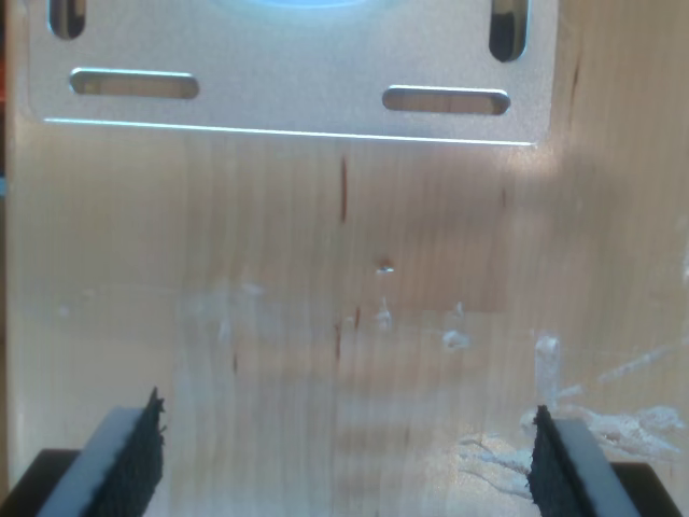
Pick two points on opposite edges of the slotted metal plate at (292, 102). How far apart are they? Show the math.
True size ≈ 12.9 cm
Opposite edges: (23, 73), (553, 73)
Apparent size = 553 - 23 = 530 px
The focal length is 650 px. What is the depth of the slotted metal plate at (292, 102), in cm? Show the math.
Depth = focal length · true size / apparent size = 650 · 12.9 / 530 = 15.8 cm
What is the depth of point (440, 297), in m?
0.17
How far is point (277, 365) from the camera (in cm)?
17.3
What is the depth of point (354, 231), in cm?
16.8
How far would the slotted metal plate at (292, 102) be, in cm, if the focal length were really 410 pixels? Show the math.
Depth = focal length · true size / apparent size = 410 · 12.9 / 530 = 10.0 cm
